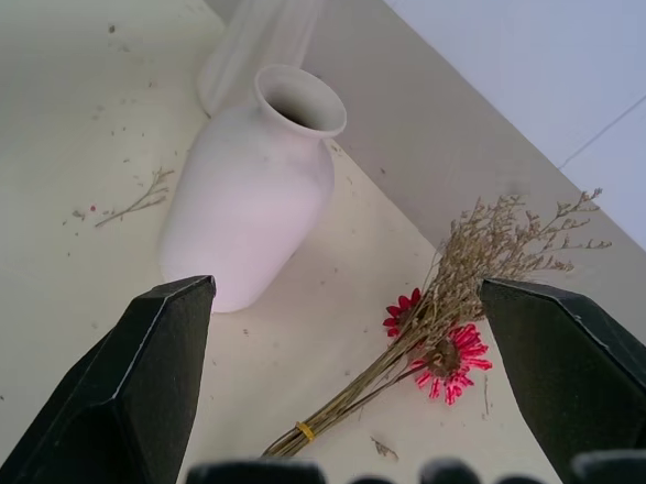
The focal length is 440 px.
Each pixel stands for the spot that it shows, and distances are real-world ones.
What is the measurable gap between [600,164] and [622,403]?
680mm

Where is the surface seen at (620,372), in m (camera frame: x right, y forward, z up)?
(0.043, 0.063, -0.019)

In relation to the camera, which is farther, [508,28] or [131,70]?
[508,28]

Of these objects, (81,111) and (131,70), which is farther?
(131,70)

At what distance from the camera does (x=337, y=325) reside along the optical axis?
0.313 metres

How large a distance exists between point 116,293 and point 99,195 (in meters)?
0.073

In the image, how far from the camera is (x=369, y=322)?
1.080ft

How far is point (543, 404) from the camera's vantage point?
0.080 metres

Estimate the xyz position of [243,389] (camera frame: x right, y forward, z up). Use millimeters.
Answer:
(-46, 252, -87)

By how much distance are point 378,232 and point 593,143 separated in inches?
16.64

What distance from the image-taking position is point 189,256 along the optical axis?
0.790 ft

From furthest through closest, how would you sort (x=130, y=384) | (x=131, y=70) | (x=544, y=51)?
(x=544, y=51) → (x=131, y=70) → (x=130, y=384)

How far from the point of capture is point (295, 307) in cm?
30.4

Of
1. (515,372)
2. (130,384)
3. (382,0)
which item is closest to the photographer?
(130,384)

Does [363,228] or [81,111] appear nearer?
[81,111]

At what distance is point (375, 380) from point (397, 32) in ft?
2.054

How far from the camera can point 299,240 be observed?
234mm

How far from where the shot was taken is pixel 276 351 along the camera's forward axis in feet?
0.909

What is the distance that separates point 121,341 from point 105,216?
9.20 inches

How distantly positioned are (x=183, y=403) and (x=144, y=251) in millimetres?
211

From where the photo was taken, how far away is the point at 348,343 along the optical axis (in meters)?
0.308

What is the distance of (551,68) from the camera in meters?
0.614

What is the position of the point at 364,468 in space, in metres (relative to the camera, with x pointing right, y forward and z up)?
(0.025, 0.260, -0.137)
